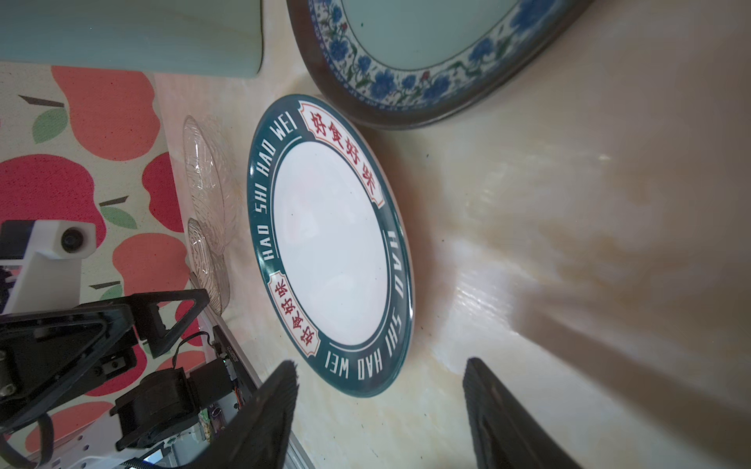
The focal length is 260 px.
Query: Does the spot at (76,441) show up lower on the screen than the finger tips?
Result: yes
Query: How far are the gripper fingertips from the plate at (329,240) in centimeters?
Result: 9.7
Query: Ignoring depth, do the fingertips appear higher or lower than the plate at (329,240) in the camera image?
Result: lower
